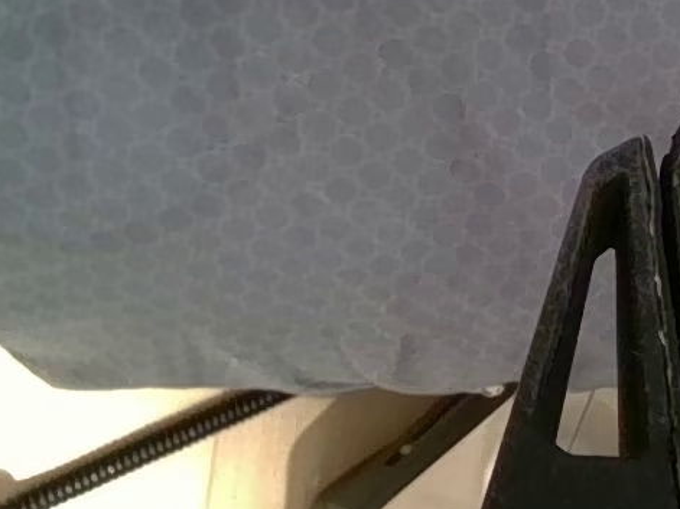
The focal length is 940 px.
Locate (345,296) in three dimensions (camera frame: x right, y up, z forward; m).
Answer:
(0.002, -0.009, 0.226)

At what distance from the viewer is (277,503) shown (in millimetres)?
784

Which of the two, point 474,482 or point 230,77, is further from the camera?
point 474,482

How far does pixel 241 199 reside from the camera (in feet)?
0.68

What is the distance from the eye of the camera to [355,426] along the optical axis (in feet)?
2.56

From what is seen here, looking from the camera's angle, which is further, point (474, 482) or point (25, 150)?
point (474, 482)

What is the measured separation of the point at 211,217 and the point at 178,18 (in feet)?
0.14

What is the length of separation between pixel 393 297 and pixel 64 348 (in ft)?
0.28

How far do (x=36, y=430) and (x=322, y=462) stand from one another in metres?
0.20

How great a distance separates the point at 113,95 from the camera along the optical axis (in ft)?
0.65

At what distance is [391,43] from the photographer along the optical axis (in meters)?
0.19

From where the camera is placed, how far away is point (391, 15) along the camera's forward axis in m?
0.19

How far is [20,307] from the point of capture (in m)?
0.24

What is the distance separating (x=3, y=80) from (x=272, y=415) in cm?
59.3

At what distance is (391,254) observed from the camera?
0.22 m

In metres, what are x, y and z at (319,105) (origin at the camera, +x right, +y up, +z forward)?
(-0.003, 0.031, 0.197)

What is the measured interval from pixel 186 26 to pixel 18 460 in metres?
0.62

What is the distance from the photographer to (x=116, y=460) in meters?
0.76

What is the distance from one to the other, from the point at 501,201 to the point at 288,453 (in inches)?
23.41

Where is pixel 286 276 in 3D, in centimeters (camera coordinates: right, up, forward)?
(-1.1, -0.4, 22.1)
